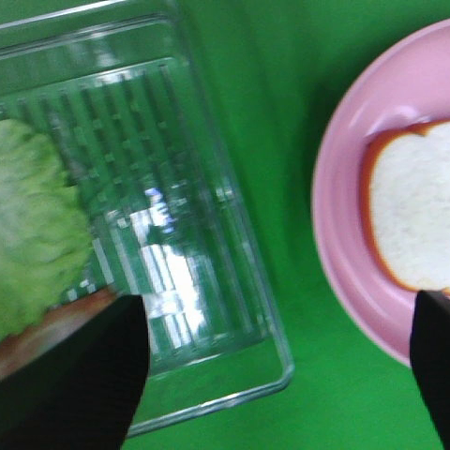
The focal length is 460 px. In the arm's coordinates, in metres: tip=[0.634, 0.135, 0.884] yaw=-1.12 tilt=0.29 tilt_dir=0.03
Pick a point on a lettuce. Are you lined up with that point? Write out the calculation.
Lettuce: at (35, 238)
Going straight down, the gripper lands at: (241, 233)
Offset right in the picture ≈ -0.109 m
Offset up in the picture ≈ -0.001 m
Picture right, in the arm's axes = (cos(yaw), sin(yaw)) = (cos(-1.12), sin(-1.12)) = (0.436, -0.900)
Picture up, in the arm's axes = (-sin(yaw), cos(yaw)) = (0.900, 0.436)
Move = offset right × picture right + offset up × picture up = -0.109 × (0.436, -0.900) + (-0.001) × (0.900, 0.436) = (-0.048, 0.098) m
Target = tip + move = (0.634, 0.135) + (-0.048, 0.098) = (0.586, 0.233) m
Length of the move = √((-0.048)² + 0.098²) = 0.109 m
Lined up (within 0.02 m)? 0.109 ≥ 0.02, so no
